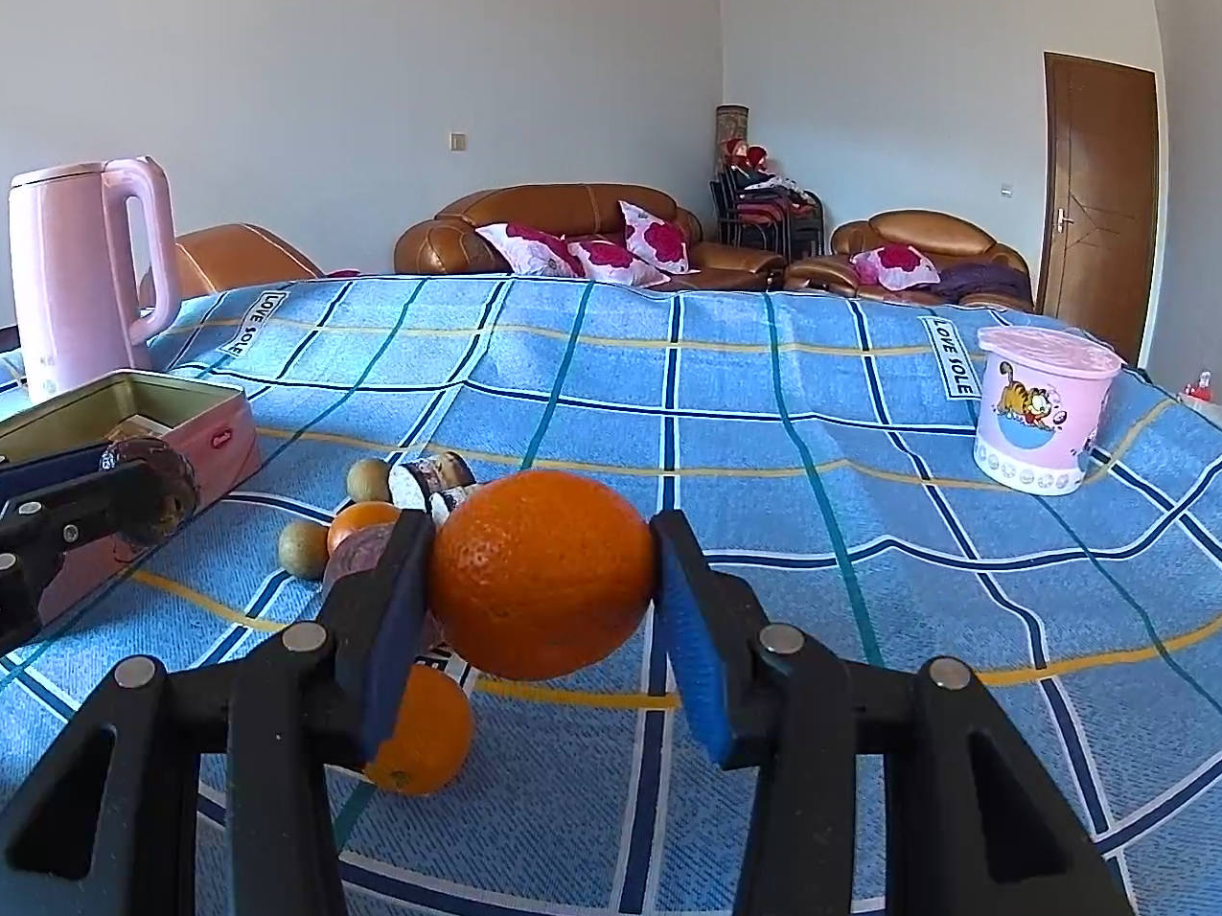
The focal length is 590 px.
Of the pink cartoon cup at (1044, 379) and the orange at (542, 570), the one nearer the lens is the orange.
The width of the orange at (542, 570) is 41mm.
